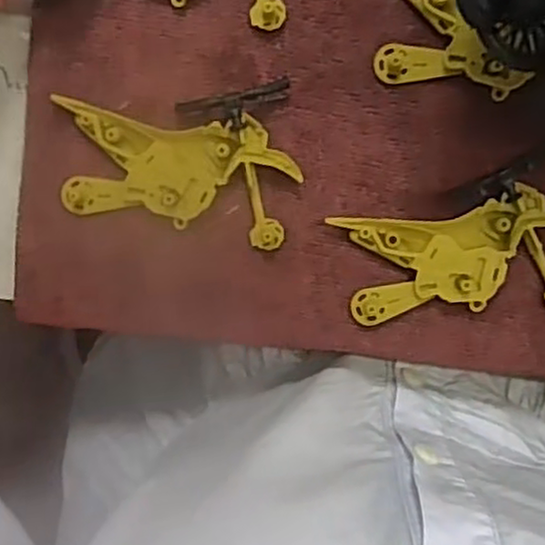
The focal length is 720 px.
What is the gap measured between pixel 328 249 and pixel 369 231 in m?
0.02

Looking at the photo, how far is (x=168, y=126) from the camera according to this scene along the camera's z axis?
1.017 feet

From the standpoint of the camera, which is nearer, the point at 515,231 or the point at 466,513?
the point at 466,513

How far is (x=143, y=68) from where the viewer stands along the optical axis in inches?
12.20

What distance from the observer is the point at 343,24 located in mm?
302

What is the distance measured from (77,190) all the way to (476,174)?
0.569 ft

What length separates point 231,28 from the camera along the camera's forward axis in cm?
30.4

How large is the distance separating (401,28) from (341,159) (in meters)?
0.06

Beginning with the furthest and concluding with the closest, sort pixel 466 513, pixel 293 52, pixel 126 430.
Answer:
pixel 126 430 > pixel 293 52 > pixel 466 513

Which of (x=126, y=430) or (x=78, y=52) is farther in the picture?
(x=126, y=430)

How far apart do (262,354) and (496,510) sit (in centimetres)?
17.2

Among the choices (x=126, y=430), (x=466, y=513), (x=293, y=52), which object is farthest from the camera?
(x=126, y=430)

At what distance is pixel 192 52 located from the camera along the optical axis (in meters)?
0.31

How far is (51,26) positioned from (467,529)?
0.848ft

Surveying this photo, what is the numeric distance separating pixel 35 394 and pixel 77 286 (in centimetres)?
27.4

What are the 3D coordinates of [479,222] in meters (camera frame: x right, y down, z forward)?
(0.090, -0.022, 0.312)

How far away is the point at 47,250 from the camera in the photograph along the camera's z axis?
32.0cm

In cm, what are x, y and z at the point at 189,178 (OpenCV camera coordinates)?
(-3.6, -4.1, 30.8)

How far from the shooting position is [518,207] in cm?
30.5

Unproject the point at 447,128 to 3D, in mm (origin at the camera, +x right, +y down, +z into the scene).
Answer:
(75, -62, 307)

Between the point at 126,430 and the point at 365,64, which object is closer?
the point at 365,64

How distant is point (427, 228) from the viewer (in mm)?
310

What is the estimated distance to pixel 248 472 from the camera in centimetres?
26.0
